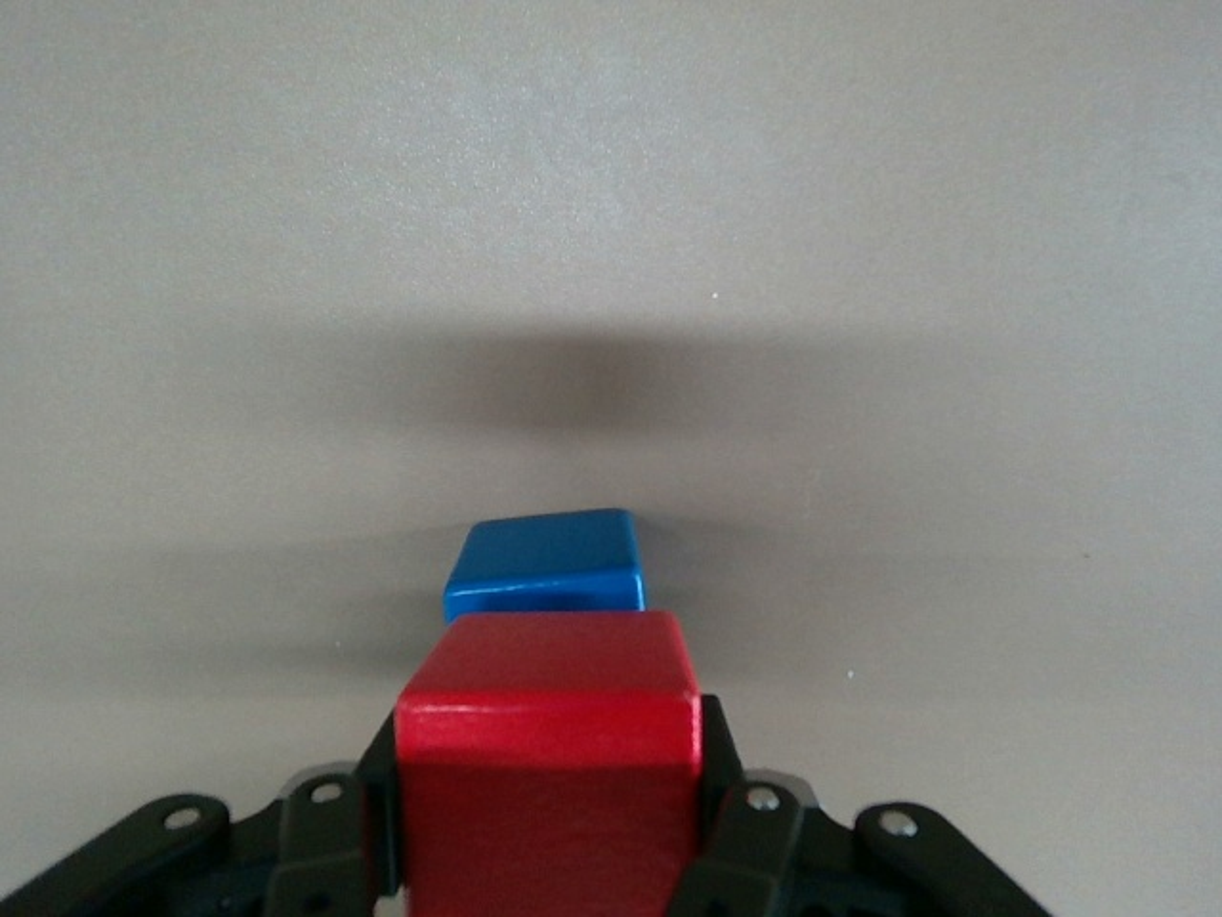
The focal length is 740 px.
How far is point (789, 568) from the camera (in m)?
0.236
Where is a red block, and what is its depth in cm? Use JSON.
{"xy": [550, 753], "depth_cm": 12.5}
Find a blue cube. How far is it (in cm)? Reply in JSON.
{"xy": [550, 566], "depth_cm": 19.0}
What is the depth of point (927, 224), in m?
0.210
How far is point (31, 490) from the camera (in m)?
0.218
